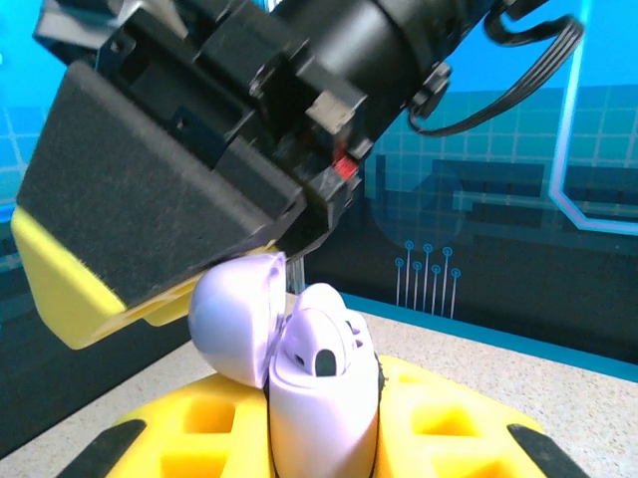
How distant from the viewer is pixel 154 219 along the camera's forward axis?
8.2cm

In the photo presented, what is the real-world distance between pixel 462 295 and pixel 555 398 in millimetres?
234

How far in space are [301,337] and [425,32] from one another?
0.100 metres

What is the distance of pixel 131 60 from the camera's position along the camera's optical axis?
0.092 metres

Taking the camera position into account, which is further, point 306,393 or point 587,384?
point 587,384

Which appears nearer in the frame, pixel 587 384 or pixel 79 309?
pixel 79 309

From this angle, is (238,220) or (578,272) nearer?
(238,220)

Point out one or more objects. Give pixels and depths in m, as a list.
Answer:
- open purple case (317, 383): 0.064 m

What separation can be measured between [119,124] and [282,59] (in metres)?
0.039

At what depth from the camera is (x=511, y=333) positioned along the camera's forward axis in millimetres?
689

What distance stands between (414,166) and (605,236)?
312mm

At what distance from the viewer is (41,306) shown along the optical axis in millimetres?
94

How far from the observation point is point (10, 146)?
436mm

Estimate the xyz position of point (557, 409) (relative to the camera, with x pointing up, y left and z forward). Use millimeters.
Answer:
(-226, -314, 505)

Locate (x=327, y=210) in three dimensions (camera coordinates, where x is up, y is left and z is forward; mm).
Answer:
(8, -2, 114)

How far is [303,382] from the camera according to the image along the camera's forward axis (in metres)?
0.065

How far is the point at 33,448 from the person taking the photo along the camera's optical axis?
0.477 meters

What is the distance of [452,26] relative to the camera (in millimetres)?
124
